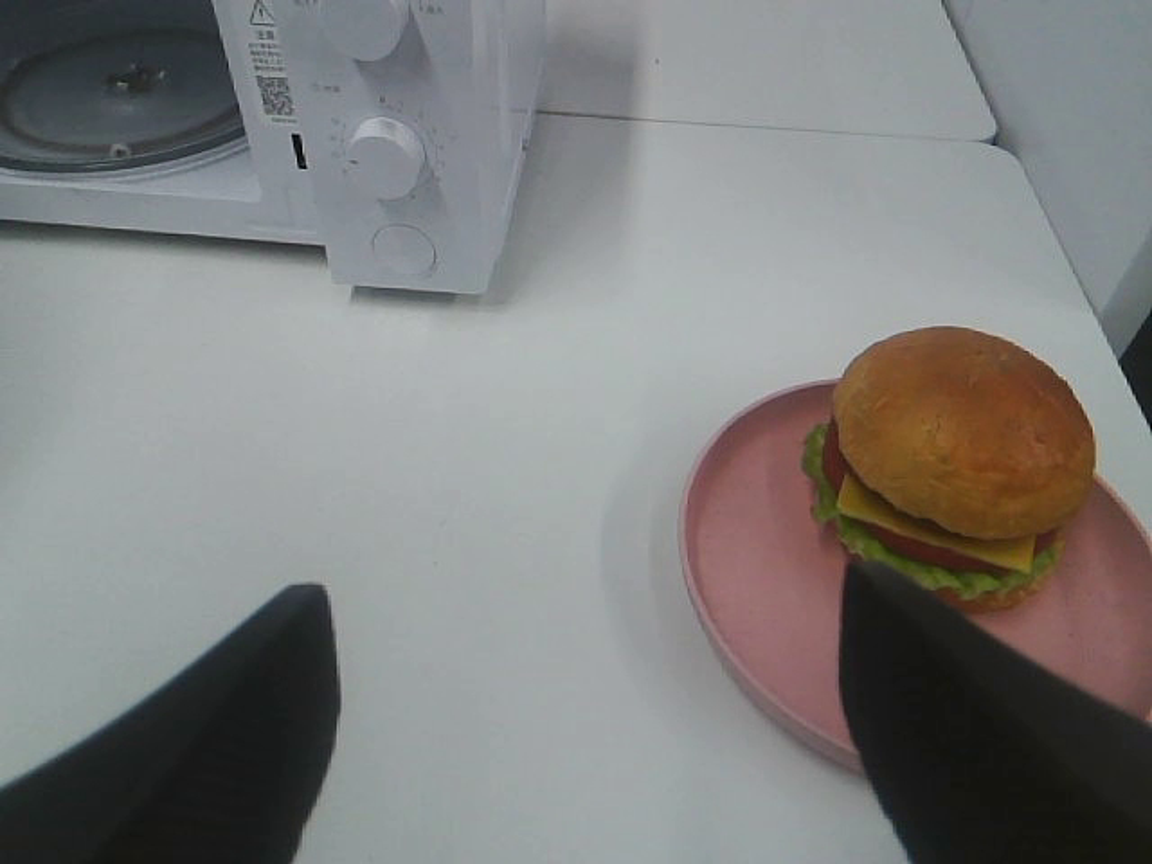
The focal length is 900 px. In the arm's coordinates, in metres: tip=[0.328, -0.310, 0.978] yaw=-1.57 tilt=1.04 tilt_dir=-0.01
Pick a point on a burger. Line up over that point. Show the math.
Burger: at (958, 454)
Where the gripper would land: below the picture
Gap right in the picture ≈ 0.153 m
Gap up in the picture ≈ 0.162 m
Picture right, in the arm's axes = (cos(yaw), sin(yaw)) = (cos(-1.57), sin(-1.57)) = (0.001, -1.000)
Picture up, in the arm's axes = (-sin(yaw), cos(yaw)) = (1.000, 0.001)
Move = gap right × picture right + gap up × picture up = 0.153 × (0.001, -1.000) + 0.162 × (1.000, 0.001) = (0.162, -0.153) m
Target = tip + move = (0.328, -0.310) + (0.162, -0.153) = (0.490, -0.463) m
Length of the move = √(0.162² + (-0.153)²) = 0.223 m
Lined up before the move (within 0.02 m)? 0.223 ≥ 0.02, so no
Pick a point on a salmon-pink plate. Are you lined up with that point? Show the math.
Salmon-pink plate: at (756, 560)
Where the gripper would land: below the picture
Gap right in the picture ≈ 0.091 m
Gap up in the picture ≈ 0.160 m
Picture right, in the arm's axes = (cos(yaw), sin(yaw)) = (cos(-1.57), sin(-1.57)) = (0.001, -1.000)
Picture up, in the arm's axes = (-sin(yaw), cos(yaw)) = (1.000, 0.001)
Move = gap right × picture right + gap up × picture up = 0.091 × (0.001, -1.000) + 0.160 × (1.000, 0.001) = (0.160, -0.091) m
Target = tip + move = (0.328, -0.310) + (0.160, -0.091) = (0.488, -0.401) m
Length of the move = √(0.160² + (-0.091)²) = 0.184 m
Lined up (within 0.02 m)? 0.184 ≥ 0.02, so no
